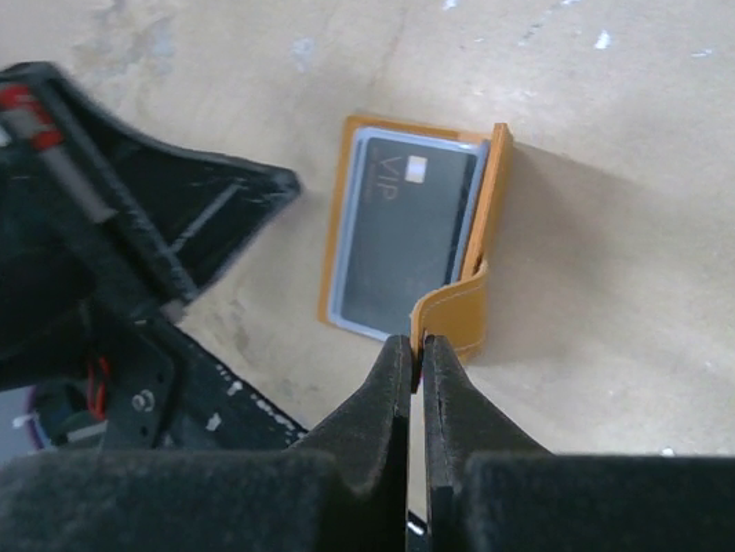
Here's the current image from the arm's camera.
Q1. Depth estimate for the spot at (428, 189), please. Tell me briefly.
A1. 25.9cm, roughly.

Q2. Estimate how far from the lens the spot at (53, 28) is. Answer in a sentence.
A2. It's 42.8cm away.

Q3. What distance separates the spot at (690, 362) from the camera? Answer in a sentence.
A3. That's 21.6cm.

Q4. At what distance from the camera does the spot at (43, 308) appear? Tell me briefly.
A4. Depth: 22.0cm.

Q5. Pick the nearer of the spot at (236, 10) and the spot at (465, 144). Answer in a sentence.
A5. The nearer one is the spot at (465, 144).

